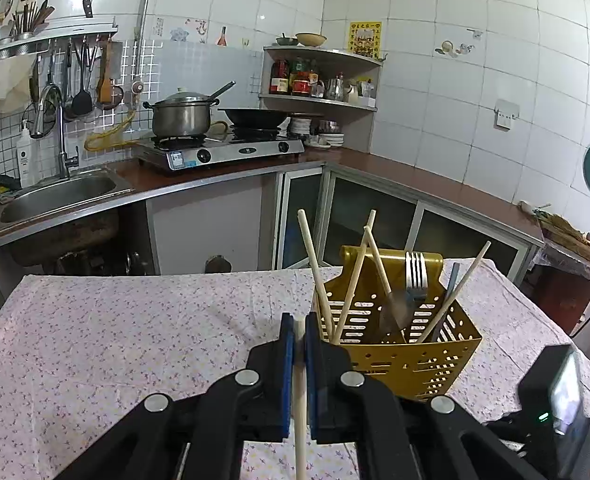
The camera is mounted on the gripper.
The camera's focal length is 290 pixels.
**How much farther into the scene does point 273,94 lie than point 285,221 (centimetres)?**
Approx. 24 cm

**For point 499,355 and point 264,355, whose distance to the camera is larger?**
Point 499,355

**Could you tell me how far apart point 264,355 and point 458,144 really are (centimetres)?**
Approx. 180 cm

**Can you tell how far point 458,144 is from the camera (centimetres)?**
Approx. 147 cm

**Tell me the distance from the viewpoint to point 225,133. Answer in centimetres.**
Approx. 145 cm

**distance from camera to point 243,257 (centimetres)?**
Approx. 139 cm

